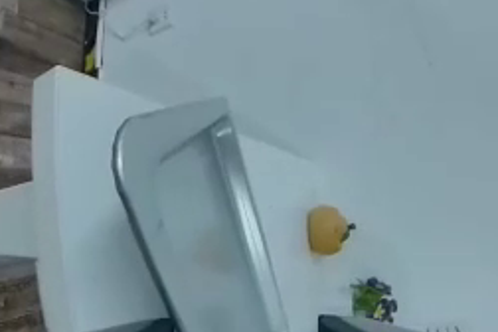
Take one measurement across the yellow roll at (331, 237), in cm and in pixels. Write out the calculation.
Real size: about 9.7 cm
Edges: (331, 206), (331, 255)
Size in the image = 255 - 206 = 49 px
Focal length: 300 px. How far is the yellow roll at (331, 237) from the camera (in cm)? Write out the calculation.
Distance = focal length * real size / size in the image = 300 * 9.7 / 49 = 59.4 cm
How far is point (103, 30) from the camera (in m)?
0.97
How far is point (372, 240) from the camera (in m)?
0.62
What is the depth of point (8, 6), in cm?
70.1
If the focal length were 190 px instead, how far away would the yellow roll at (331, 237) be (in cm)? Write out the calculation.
Distance = focal length * real size / size in the image = 190 * 9.7 / 49 = 37.6 cm
